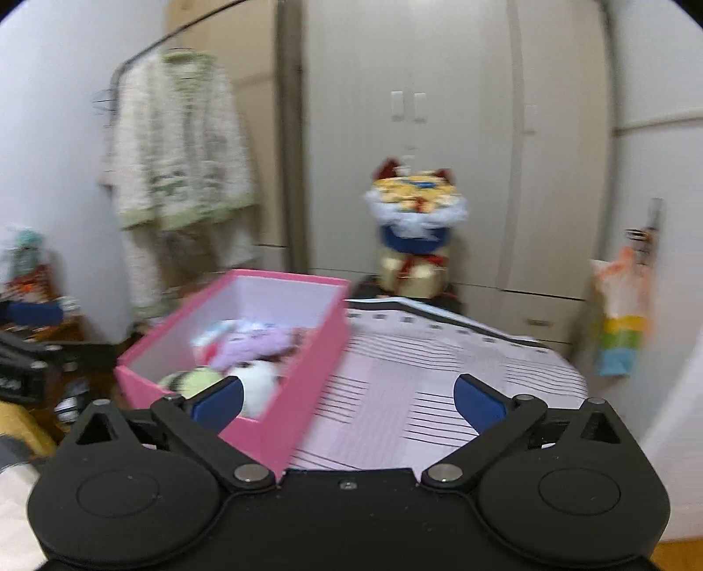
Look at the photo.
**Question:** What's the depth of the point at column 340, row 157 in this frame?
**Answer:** ~101.9 centimetres

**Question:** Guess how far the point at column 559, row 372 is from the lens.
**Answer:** ~45.5 centimetres

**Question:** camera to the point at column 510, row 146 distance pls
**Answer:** ~84.2 centimetres

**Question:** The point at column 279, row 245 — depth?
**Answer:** ~137.2 centimetres

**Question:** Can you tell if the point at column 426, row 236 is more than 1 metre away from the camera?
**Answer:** No

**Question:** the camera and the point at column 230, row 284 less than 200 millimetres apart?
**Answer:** No

